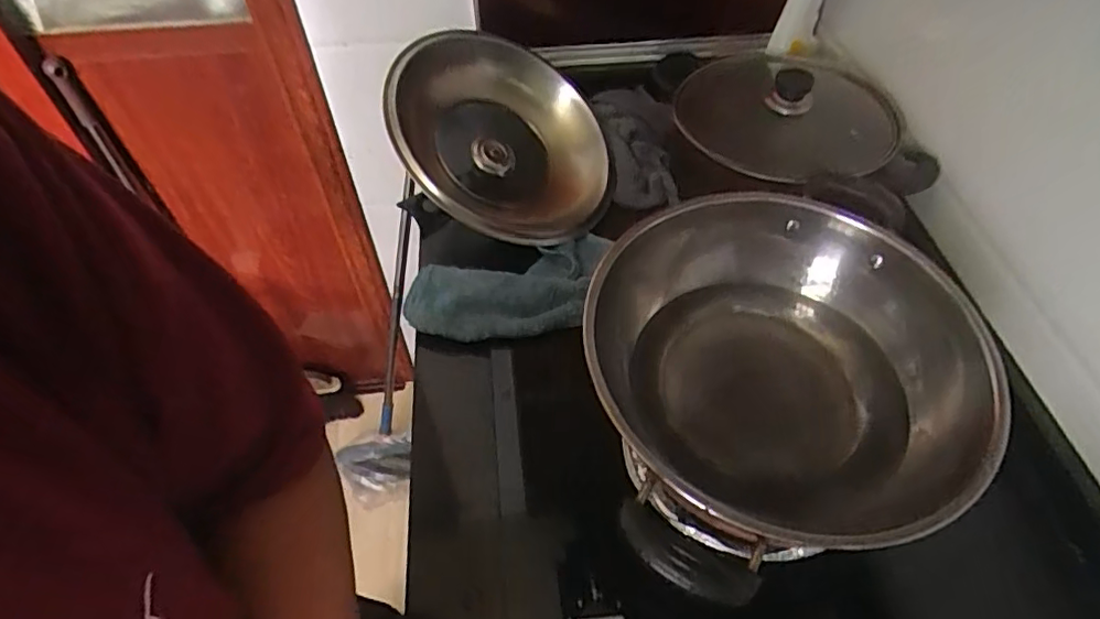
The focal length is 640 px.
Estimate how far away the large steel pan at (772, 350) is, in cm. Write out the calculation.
Edges: (589, 374), (1006, 374)
Actual span ≈ 33.9 cm
Span in pixels = 1006 − 589 = 417 px
Depth = focal length × actual span / span in pixels = 640 × 33.9 / 417 = 52.0 cm
